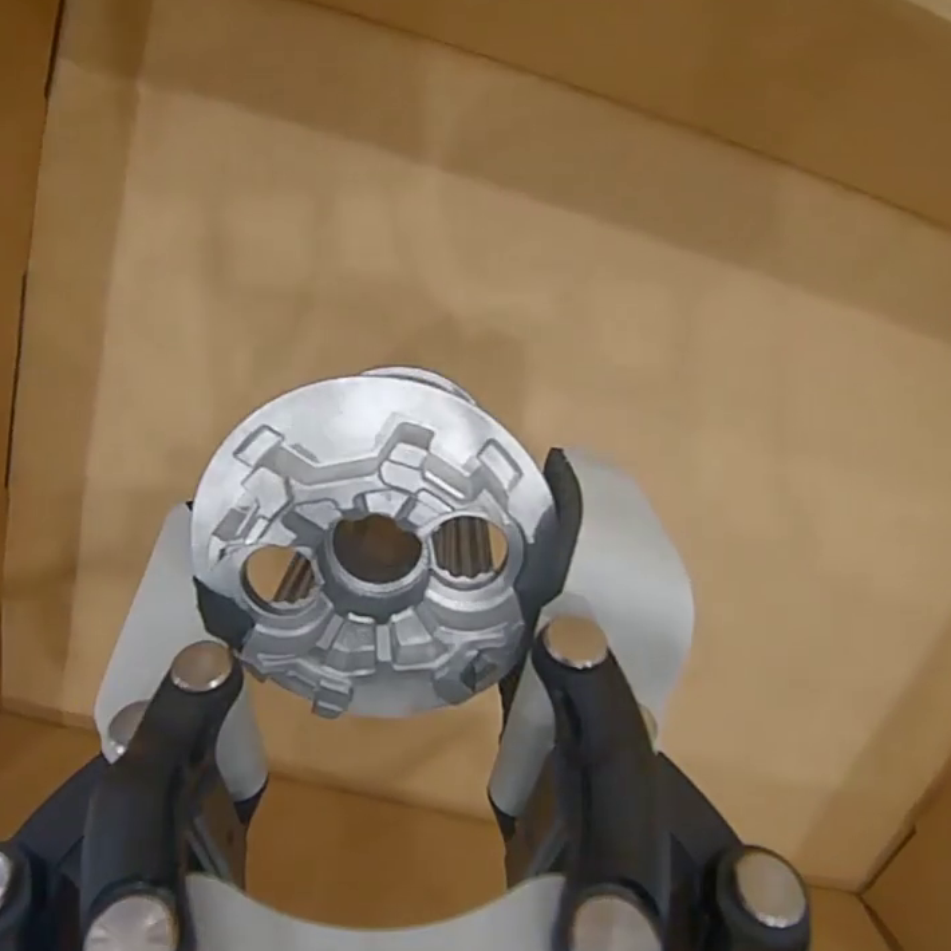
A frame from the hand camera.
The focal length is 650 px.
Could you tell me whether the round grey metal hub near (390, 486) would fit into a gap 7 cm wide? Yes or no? Yes
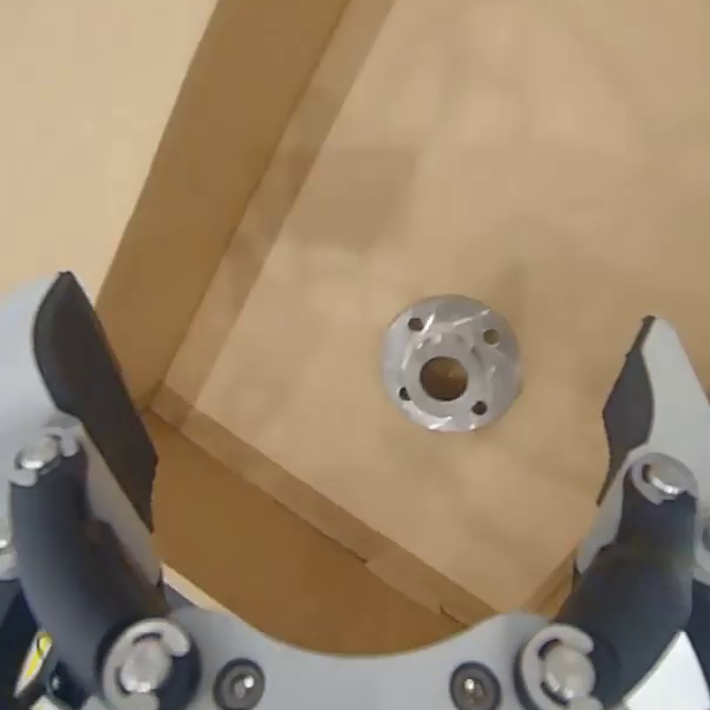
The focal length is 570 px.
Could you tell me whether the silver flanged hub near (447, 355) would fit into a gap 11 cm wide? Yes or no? Yes
